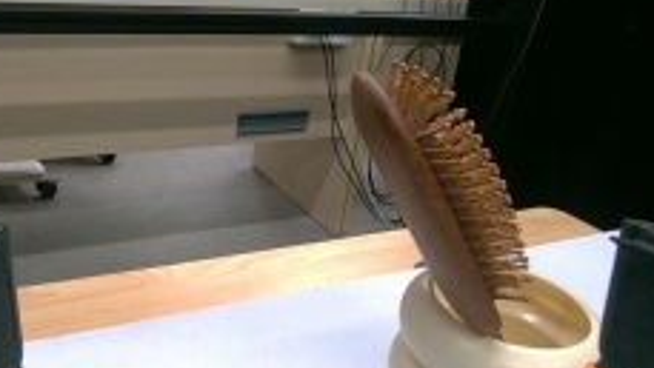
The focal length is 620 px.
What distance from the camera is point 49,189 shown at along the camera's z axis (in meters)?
1.847

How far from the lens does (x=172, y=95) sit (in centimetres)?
147.1

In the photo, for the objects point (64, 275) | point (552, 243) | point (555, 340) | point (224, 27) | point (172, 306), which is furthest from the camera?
point (64, 275)

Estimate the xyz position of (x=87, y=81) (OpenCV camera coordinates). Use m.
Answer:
(-0.539, -0.232, 1.345)

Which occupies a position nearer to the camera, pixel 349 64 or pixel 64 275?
pixel 64 275

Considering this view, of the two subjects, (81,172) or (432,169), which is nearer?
(432,169)

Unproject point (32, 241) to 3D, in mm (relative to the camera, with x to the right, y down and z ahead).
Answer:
(-807, 156, 1609)

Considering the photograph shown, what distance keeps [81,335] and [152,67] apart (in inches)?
43.64

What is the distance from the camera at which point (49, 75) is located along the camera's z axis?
4.251 ft

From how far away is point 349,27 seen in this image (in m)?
1.265

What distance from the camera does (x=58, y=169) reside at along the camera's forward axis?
80.13 inches

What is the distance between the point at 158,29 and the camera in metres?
1.050

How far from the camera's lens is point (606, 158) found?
5.269 feet

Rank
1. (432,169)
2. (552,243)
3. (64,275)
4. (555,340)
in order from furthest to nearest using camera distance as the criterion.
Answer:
(64,275) > (552,243) > (555,340) > (432,169)

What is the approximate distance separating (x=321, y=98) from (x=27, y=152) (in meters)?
0.765

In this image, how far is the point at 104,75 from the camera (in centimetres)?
135.9

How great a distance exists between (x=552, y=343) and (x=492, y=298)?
8.4cm

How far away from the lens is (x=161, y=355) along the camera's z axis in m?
0.390

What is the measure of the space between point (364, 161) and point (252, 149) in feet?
2.401

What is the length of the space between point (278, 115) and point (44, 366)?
1.322m

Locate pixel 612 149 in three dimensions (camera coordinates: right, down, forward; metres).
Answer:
(0.676, -0.080, 1.588)

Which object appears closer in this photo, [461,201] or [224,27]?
[461,201]

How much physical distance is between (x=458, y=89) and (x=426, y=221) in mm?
1395
